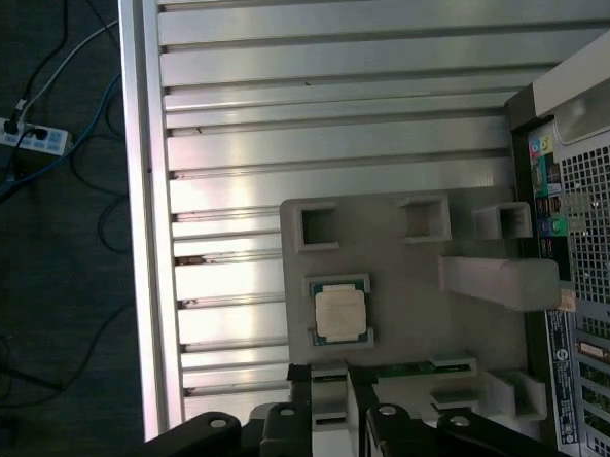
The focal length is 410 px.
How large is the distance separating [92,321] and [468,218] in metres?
1.150

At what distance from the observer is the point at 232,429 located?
0.102 meters

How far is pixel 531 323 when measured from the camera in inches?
14.33

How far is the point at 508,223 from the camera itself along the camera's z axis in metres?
0.354

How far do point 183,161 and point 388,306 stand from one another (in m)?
0.230

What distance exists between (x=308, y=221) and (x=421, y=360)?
0.163 meters

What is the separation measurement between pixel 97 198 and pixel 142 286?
95.0 centimetres

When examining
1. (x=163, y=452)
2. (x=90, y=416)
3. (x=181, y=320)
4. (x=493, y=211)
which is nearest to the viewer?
(x=163, y=452)

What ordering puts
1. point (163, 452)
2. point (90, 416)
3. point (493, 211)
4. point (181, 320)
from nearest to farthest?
1. point (163, 452)
2. point (493, 211)
3. point (181, 320)
4. point (90, 416)

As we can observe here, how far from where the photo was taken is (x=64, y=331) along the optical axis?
3.862 ft

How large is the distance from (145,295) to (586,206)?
0.371m

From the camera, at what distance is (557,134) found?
327 mm

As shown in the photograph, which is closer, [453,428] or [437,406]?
[453,428]

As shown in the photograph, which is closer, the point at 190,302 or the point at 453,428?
the point at 453,428

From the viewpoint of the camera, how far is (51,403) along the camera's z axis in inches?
46.17

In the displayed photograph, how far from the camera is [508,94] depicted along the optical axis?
1.261 feet

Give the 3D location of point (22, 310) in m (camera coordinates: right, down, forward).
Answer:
(-0.823, 0.238, 1.174)

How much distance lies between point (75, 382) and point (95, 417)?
117 millimetres

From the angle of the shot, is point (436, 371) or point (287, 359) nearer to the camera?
point (436, 371)

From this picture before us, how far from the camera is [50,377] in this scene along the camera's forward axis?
3.852 ft

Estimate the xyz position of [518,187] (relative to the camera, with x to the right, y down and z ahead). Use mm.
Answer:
(193, -37, 364)

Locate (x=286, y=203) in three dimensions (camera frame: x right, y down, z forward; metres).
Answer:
(-0.017, -0.023, 0.371)

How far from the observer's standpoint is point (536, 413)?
12.99 inches
